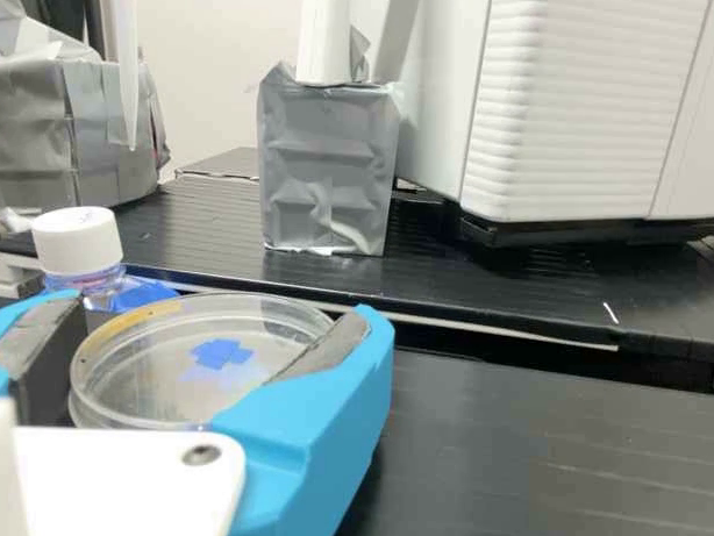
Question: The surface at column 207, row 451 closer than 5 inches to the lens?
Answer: Yes.

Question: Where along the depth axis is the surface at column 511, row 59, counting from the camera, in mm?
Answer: I'd estimate 291 millimeters.

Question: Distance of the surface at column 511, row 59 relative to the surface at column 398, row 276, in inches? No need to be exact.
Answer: Around 6 inches.

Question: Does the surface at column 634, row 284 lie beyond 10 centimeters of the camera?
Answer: Yes.

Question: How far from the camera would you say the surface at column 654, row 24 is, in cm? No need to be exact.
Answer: Approximately 29 centimeters.

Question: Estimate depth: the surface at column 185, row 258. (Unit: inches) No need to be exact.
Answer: I'd say 14 inches.

